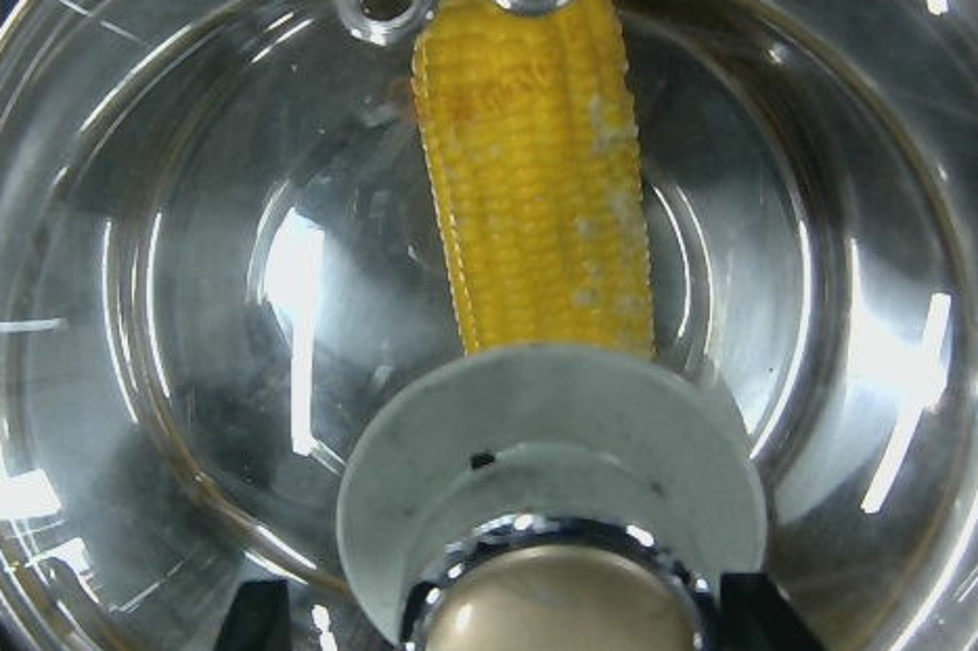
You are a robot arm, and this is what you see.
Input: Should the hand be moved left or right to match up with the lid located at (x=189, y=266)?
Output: Should be left.
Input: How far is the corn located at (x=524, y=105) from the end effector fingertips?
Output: Close to 10.7 centimeters.
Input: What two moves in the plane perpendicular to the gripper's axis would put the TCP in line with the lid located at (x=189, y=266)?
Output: Shift 7.7 centimeters to the left and 4.6 centimeters up.
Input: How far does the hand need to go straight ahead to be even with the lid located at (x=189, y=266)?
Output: Approximately 10.9 centimeters.
